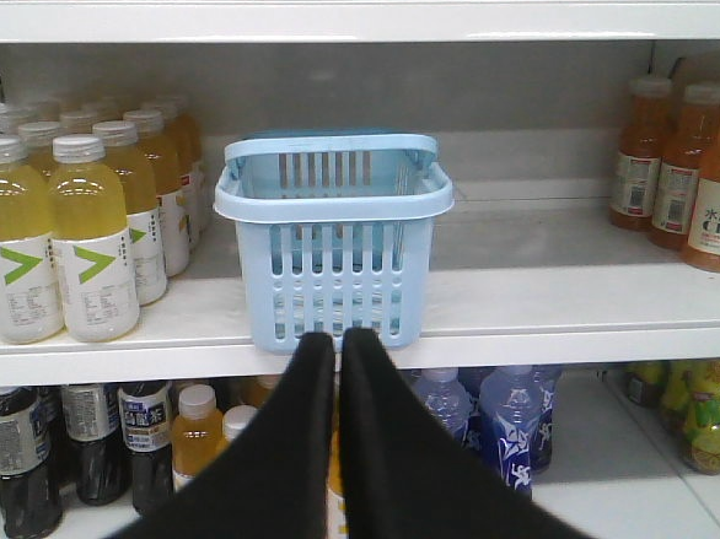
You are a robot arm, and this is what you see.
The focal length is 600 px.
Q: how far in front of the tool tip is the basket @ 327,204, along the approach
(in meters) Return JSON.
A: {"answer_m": 0.335}
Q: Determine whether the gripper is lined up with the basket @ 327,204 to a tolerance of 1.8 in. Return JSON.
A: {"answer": false}
